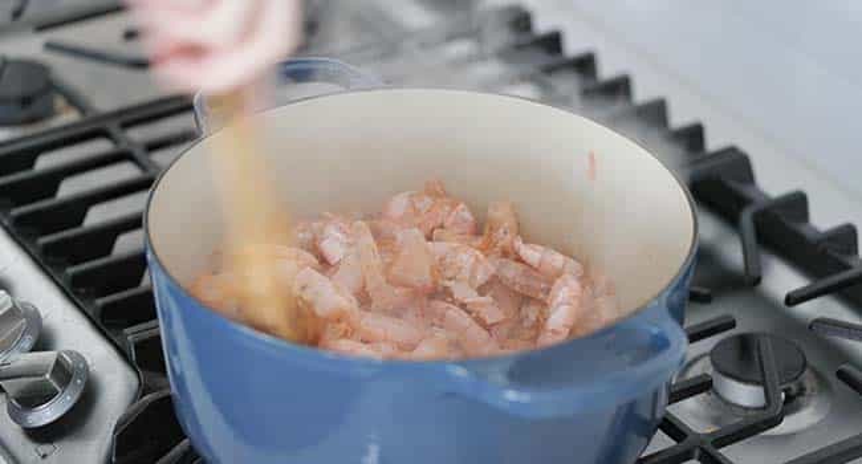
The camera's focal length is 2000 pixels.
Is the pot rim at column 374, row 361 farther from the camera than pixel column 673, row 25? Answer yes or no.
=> No
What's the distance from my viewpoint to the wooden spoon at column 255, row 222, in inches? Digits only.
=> 39.1
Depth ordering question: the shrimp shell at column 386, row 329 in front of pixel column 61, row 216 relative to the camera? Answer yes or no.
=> Yes
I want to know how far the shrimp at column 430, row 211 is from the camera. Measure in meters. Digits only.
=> 1.042
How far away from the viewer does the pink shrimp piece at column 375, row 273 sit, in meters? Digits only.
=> 0.982
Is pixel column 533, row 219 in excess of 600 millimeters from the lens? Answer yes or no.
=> Yes
